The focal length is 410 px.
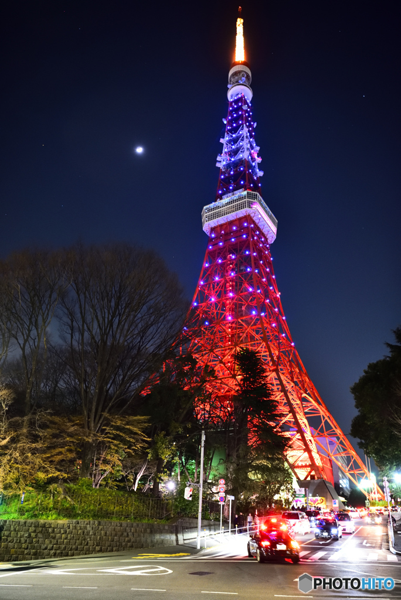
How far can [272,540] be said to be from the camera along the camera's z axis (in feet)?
40.0

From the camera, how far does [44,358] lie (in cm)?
1952

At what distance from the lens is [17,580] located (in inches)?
361

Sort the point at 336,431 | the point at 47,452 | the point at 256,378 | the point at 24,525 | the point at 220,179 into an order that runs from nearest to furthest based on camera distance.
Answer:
the point at 24,525, the point at 47,452, the point at 256,378, the point at 336,431, the point at 220,179

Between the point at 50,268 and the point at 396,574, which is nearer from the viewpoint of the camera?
the point at 396,574

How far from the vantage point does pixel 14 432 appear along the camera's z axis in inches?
651

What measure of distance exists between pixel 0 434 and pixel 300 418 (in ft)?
100

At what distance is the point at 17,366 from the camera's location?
32.6m

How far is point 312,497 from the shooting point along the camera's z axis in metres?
38.3

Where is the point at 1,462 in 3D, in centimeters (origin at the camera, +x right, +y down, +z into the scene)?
(-761, 622, 1570)

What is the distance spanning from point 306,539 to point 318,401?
24324mm

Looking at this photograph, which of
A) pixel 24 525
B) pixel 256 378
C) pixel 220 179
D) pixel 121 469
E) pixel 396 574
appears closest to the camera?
pixel 396 574

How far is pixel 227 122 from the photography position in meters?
67.5

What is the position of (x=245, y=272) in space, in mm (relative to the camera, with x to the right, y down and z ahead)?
(5361, -3329, 49094)

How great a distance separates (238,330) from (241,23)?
59.4m

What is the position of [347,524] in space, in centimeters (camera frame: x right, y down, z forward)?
(898, 1371, 2511)

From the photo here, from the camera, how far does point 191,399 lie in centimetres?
2398

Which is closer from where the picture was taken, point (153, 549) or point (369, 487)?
point (153, 549)

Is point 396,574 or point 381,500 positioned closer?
point 396,574

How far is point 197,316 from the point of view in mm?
25469

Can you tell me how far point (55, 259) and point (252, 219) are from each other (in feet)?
133

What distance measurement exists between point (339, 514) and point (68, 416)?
21.0m

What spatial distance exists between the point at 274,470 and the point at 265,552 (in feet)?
45.7
